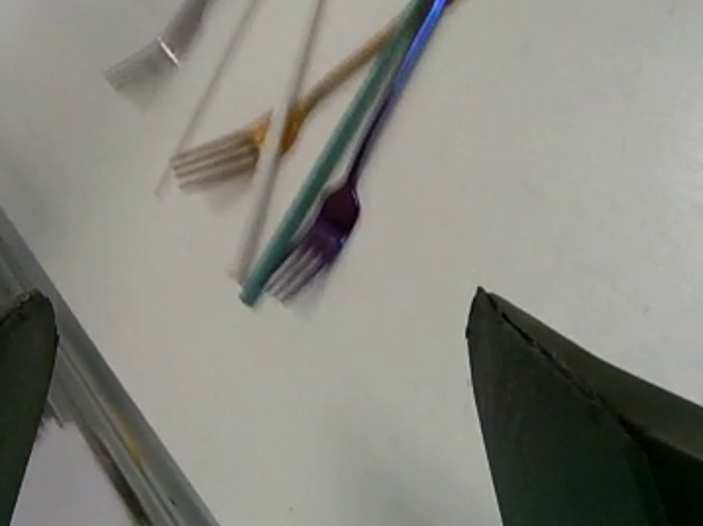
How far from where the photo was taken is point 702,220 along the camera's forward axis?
0.885 ft

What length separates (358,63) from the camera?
1.197 ft

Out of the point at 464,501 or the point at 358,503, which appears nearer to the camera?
the point at 464,501

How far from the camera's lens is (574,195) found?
29.6cm

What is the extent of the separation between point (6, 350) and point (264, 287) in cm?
25.5

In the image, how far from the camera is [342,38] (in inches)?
14.68

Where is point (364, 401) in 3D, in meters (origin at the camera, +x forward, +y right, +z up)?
(0.333, 0.005, -0.059)

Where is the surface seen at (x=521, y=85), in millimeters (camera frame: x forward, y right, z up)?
(315, 69, 73)

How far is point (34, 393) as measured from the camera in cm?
13.4

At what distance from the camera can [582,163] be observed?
0.30 metres

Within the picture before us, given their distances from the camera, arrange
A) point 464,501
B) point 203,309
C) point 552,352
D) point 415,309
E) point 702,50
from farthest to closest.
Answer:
1. point 203,309
2. point 415,309
3. point 464,501
4. point 702,50
5. point 552,352

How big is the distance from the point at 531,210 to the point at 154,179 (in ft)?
0.75

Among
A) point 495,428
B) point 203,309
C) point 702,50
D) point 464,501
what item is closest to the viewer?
point 495,428

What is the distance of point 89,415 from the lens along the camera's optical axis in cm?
43.3

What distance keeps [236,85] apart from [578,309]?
0.22 m

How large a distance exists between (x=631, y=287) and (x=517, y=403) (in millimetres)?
174

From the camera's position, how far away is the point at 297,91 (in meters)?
0.39

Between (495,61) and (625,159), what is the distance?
0.233ft

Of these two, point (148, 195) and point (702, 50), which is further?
point (148, 195)

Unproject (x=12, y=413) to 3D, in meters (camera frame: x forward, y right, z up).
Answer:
(0.123, -0.056, -0.025)

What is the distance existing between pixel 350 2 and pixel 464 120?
0.310ft

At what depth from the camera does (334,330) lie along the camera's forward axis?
348 mm

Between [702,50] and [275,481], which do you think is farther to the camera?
[275,481]
